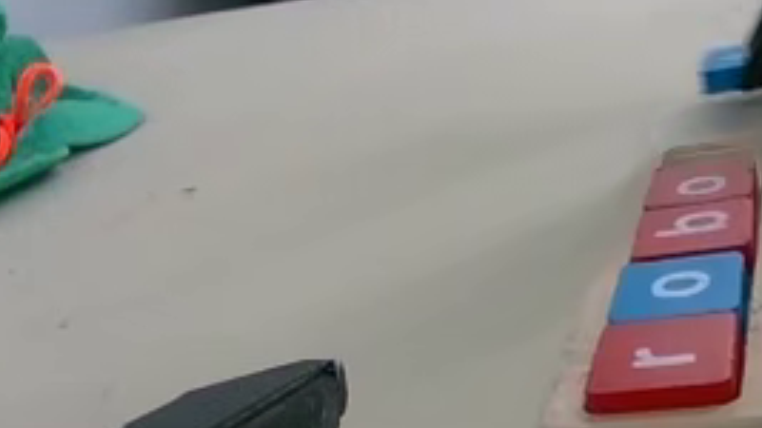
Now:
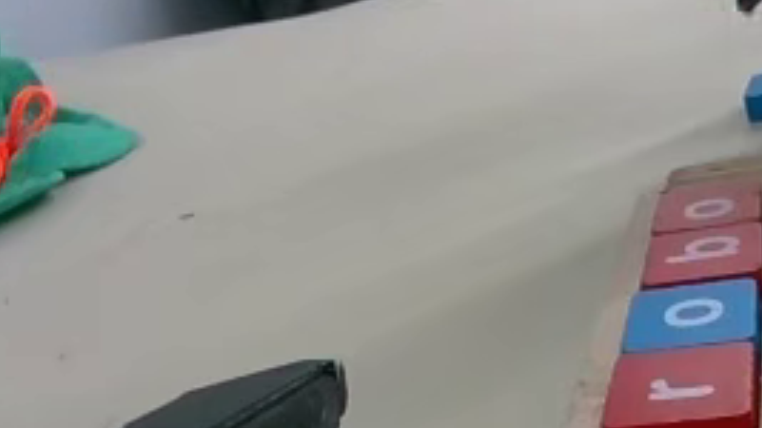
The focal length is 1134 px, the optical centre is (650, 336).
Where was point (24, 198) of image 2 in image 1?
[30, 172]
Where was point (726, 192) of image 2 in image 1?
[719, 170]
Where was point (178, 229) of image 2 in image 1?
[180, 204]
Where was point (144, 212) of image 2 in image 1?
[147, 188]
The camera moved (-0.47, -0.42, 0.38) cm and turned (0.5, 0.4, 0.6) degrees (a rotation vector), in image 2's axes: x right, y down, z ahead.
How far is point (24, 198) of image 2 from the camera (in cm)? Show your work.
In image 1: (30, 172)
Lens distortion: too large to triangulate
Depth ≈ 47.5 cm
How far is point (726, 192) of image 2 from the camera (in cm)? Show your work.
In image 1: (719, 170)
Lens distortion: small
Corrected for the turn = (719, 170) rotated by (-0.5, -0.4, -0.6) degrees = (709, 179)
Disparity in x = 709 − 726 = -17 px
Pixels from centre = 709 − 650 = 59 px
Depth = (focal length × move right − pixels from centre × move ahead) ÷ disparity = (1134 × (-0.47) − 59 × 0.38) ÷ (-17) = (-532.98 − 22.42) ÷ (-17) = -555.4 ÷ (-17) = 32.7 cm
